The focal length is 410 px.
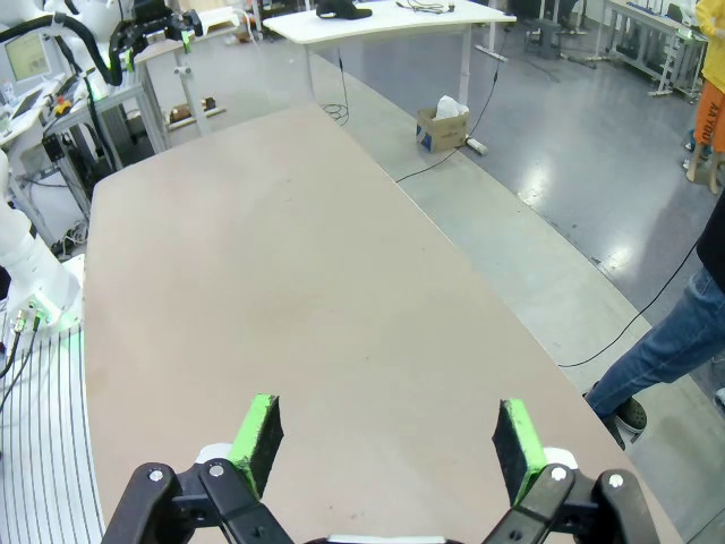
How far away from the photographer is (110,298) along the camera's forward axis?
60.1cm

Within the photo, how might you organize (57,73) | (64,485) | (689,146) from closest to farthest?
1. (64,485)
2. (57,73)
3. (689,146)

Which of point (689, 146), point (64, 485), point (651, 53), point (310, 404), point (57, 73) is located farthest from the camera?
point (651, 53)

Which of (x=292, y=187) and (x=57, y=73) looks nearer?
(x=292, y=187)

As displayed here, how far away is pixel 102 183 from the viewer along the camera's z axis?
2.760 ft

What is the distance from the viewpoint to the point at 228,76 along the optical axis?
12.327 ft

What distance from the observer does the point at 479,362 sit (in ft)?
1.61

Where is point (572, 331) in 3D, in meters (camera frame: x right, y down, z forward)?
(0.898, 0.173, 1.565)

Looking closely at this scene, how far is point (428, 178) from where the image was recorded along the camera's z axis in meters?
2.25

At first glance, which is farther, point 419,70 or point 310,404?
point 419,70

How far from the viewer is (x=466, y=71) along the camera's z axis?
2351 millimetres

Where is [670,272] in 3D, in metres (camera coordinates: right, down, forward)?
(1.641, -0.098, 1.726)

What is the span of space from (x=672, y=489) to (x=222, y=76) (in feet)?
15.97

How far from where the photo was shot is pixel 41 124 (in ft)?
5.50

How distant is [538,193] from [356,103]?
5.279 feet

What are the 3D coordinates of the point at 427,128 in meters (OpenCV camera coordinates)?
(0.386, -0.956, 2.237)

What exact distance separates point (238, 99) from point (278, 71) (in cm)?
68.0

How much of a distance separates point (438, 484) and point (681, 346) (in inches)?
33.21

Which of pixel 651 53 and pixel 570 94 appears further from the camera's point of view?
pixel 651 53

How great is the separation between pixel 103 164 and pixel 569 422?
2.84 meters

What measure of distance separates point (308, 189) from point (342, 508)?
1.804 feet

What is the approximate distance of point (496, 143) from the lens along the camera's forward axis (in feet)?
8.21

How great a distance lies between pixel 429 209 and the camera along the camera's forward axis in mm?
2080
